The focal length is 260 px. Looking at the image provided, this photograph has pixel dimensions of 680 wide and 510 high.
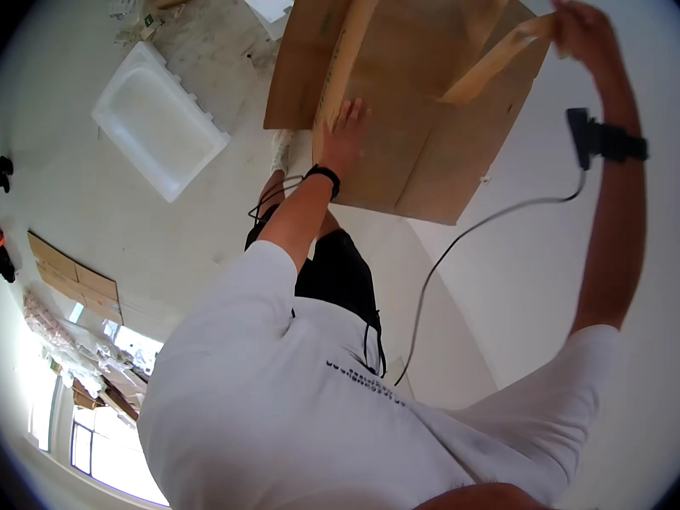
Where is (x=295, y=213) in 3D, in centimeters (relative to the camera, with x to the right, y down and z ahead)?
(-6.6, -6.0, 37.7)

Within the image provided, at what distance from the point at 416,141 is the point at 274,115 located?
62.7 centimetres

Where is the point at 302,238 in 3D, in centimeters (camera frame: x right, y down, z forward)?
(-5.4, -2.4, 37.4)

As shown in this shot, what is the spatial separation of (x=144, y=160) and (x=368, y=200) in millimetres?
1058

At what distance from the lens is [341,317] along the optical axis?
0.542 m

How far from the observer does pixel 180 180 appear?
106.0 centimetres

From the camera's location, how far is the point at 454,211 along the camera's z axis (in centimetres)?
78.5

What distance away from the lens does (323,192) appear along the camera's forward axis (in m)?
0.440

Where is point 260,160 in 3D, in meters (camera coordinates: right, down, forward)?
(-0.379, -0.440, 1.140)

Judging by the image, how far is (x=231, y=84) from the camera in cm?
91.5

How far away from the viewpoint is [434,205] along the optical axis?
2.494 ft

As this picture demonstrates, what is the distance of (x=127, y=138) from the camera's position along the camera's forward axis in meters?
0.839

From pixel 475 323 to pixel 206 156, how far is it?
4.438ft

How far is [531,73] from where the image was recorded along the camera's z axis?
446mm

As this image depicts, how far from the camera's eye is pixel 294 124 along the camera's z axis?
1019 mm
